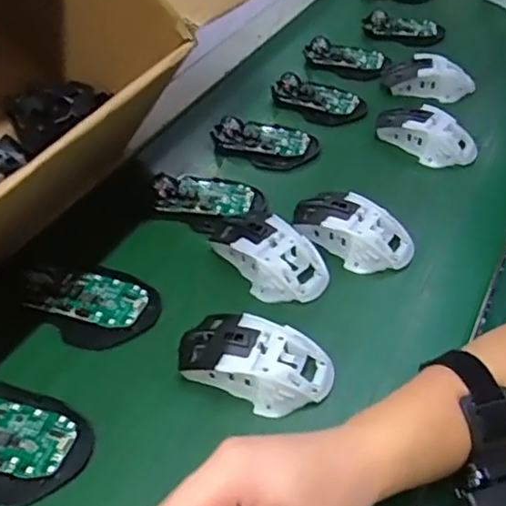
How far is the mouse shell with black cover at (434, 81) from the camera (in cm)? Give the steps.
Edge pixels: (383, 73), (476, 87)
Physical size: about 11.5 cm
Size in pixels = sqrt((476 - 383)^2 + (87 - 73)^2) = 94 px
Focal length: about 590 px
Depth = focal length * physical size / size in pixels = 590 * 11.5 / 94 = 72.2 cm
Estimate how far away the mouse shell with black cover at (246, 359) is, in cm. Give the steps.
Edge pixels: (188, 330), (324, 398)
Physical size: about 11.4 cm
Size in pixels = sqrt((324 - 188)^2 + (398 - 330)^2) = 152 px
Depth = focal length * physical size / size in pixels = 590 * 11.4 / 152 = 44.2 cm
